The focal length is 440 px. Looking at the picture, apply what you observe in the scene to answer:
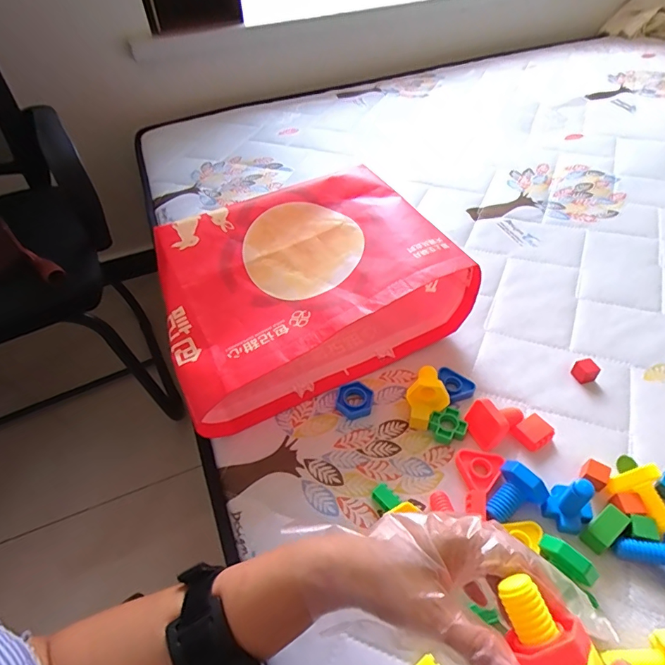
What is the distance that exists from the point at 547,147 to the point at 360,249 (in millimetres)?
595

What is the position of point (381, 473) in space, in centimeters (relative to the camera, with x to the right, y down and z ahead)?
(5.0, 14.4, 45.1)

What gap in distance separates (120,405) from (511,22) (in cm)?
141.9

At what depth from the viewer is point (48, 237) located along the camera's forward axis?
904 mm

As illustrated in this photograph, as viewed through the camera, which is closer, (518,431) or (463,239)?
(518,431)

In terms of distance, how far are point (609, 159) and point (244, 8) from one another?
83.1 cm

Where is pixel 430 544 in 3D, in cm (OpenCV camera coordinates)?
(5.7, 12.4, 25.5)

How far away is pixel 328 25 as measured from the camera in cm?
102.1

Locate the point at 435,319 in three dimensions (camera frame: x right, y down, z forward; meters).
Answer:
(0.134, -0.017, 0.570)

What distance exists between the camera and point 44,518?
2.759 feet

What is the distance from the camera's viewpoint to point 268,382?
526 mm

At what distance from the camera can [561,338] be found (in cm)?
56.4

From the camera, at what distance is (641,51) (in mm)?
1150

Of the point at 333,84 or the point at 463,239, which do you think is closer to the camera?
the point at 463,239

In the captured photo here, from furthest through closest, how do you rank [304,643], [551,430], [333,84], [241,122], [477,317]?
[333,84] > [241,122] > [477,317] > [551,430] > [304,643]

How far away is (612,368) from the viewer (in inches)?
20.69

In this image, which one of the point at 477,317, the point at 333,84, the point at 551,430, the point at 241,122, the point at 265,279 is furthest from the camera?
the point at 333,84

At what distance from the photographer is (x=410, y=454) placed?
0.462 meters

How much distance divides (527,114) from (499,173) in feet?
0.875

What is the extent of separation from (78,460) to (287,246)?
0.724m

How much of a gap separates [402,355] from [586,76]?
984mm

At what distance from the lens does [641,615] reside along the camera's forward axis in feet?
1.175

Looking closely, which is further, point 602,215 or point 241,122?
point 241,122
